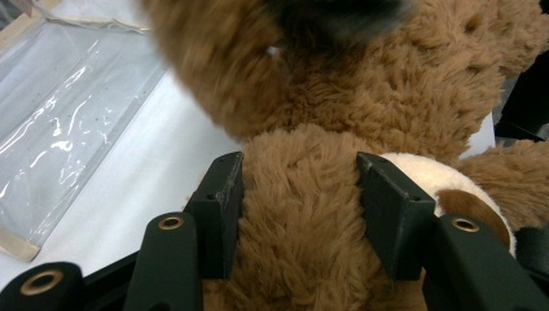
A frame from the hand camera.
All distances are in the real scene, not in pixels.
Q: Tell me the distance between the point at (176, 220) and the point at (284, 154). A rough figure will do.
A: ~2 in
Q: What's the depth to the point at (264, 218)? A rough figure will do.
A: 4 in from the camera.
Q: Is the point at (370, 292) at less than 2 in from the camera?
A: No
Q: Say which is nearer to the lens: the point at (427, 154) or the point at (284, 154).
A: The point at (284, 154) is nearer.
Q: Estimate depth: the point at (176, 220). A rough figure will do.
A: Its depth is about 3 in.
